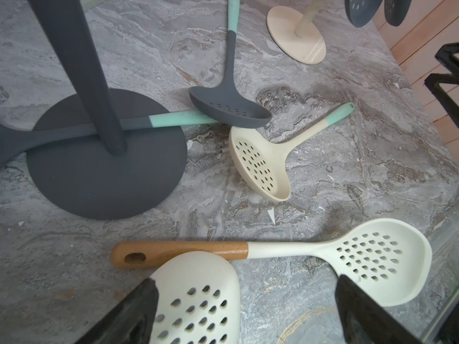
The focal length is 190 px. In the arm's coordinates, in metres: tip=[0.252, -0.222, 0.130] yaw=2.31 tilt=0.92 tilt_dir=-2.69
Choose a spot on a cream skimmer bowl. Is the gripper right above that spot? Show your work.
Cream skimmer bowl: at (197, 298)
Spot straight below the gripper: (212, 275)
Offset right in the image: about -0.012 m
Offset up in the image: about -0.015 m
Image right, in the arm's axes = (cos(yaw), sin(yaw)) = (cos(2.31), sin(2.31)) = (-0.674, 0.739)
Image up, in the arm's axes = (-sin(yaw), cos(yaw)) = (-0.739, -0.674)
Move = offset right * image right + offset up * image up = -0.012 * (-0.674, 0.739) + (-0.015) * (-0.739, -0.674) = (0.019, 0.001) m
Goal = tip + move = (0.252, -0.222) + (0.019, 0.001) = (0.271, -0.221) m
Length of the move = sqrt(0.019^2 + 0.001^2) = 0.019 m
Lined up (within 0.02 m)? 0.019 < 0.02, so yes
